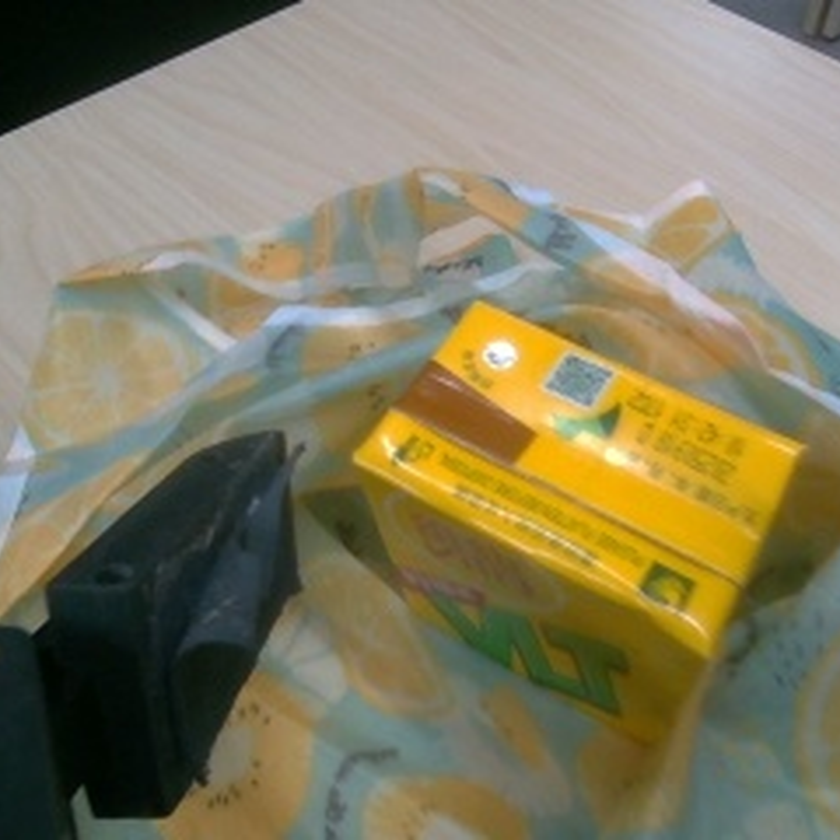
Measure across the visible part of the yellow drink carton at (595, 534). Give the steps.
Actual size ≈ 6.5 cm
Endpoints: (372, 432), (738, 600)
Size in pixels = sqrt((738 - 372)^2 + (600 - 432)^2) = 403 px
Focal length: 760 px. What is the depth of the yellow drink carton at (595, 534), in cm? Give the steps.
Depth = focal length * actual size / size in pixels = 760 * 6.5 / 403 = 12.3 cm
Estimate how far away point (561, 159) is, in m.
0.328
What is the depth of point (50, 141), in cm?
34.5
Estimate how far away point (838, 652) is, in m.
0.140
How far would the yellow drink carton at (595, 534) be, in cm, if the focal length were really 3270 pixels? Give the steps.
Depth = focal length * actual size / size in pixels = 3270 * 6.5 / 403 = 52.7 cm
